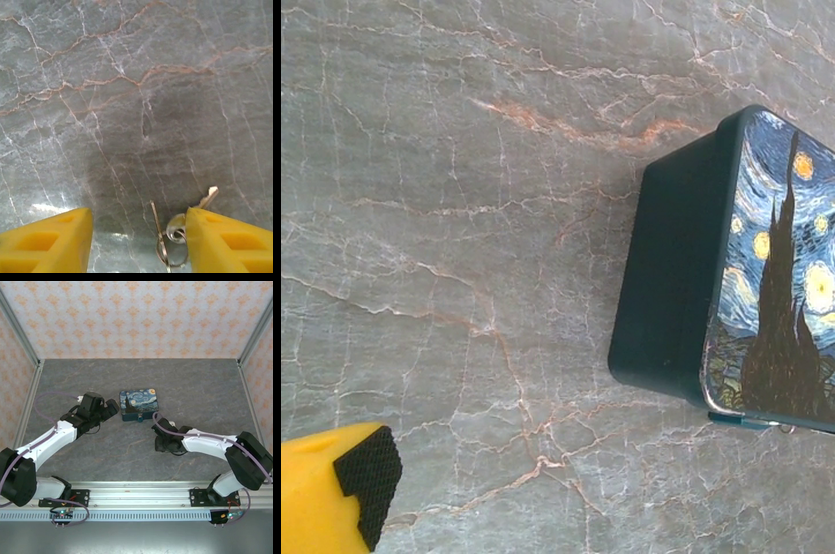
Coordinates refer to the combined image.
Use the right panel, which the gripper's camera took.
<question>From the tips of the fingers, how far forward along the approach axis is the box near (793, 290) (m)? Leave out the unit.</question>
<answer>0.104</answer>
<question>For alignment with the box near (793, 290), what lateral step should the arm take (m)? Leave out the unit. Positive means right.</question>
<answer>0.074</answer>
